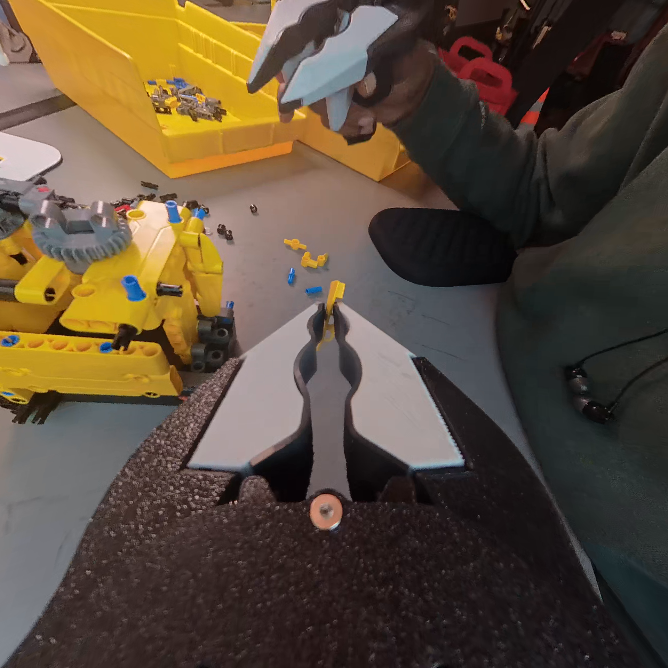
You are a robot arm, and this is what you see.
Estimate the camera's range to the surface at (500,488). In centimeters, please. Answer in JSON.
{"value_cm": 6.0}
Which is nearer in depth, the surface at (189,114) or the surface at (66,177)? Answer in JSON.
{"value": "surface at (66,177)"}
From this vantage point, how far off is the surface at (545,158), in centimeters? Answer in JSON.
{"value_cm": 31.4}
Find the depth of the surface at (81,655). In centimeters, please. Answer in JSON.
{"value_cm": 3.7}
